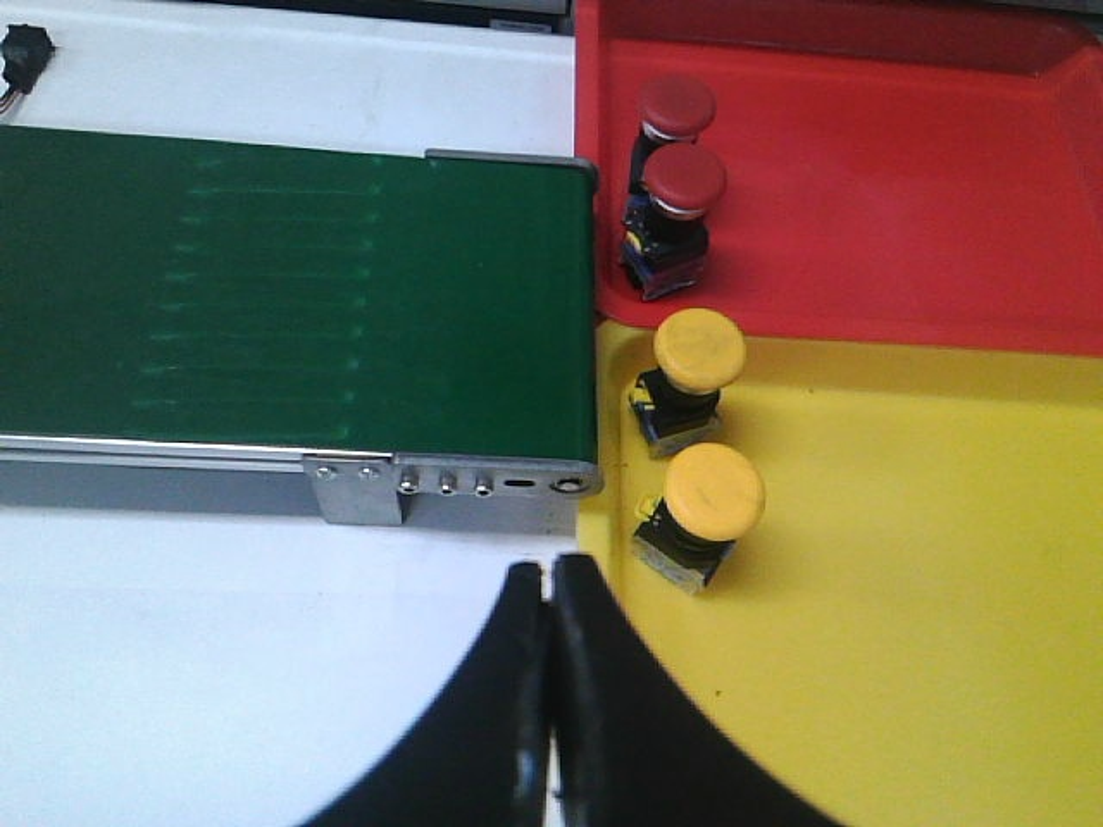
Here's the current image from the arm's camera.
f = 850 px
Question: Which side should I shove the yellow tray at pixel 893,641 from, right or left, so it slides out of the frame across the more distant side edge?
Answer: Right.

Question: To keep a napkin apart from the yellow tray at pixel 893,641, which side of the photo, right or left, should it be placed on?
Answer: Left.

